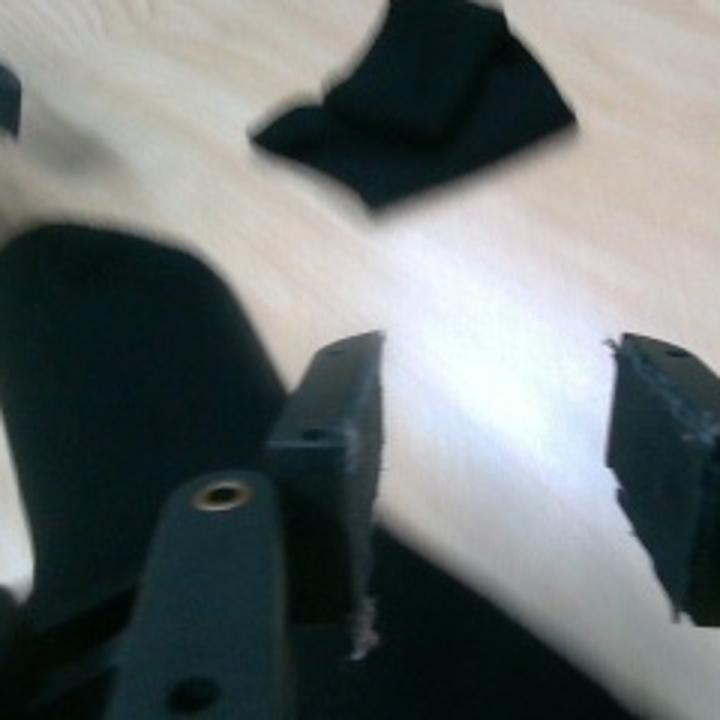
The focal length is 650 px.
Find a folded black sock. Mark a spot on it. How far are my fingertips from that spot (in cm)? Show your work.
Where the fingertips would meet: at (485, 397), depth ≈ 11.2 cm
Folded black sock: at (424, 97), depth ≈ 23.5 cm
Ahead = object depth - fingertip depth = 23.5 - 11.2 = 12.3 cm
Right of the fingertips ≈ -1.2 cm
Down from the fingertips ≈ -10.1 cm
Distance = √(ahead² + right² + down²) = √(12.3² + (-1.2)² + (-10.1)²) = 16.0 cm
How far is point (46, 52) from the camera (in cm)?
33.0
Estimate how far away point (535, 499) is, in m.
0.171
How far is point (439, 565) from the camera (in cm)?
16.4
